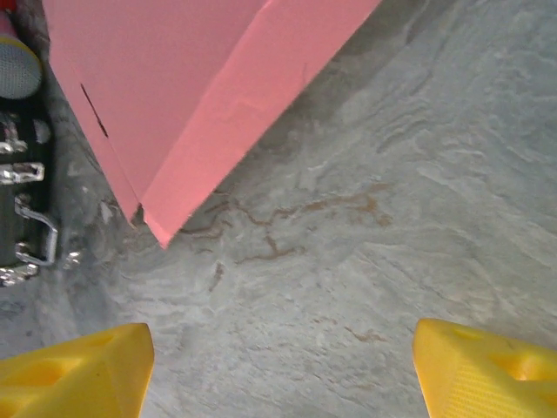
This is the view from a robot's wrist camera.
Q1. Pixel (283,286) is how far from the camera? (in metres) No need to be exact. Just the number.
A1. 0.15

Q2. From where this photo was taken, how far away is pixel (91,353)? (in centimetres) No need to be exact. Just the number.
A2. 7

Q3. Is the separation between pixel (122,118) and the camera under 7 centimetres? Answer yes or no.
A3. no

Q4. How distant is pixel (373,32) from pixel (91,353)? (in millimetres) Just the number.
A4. 112

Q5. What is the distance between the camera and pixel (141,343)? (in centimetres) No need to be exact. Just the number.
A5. 9

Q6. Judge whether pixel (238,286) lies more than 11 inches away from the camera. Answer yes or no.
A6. no

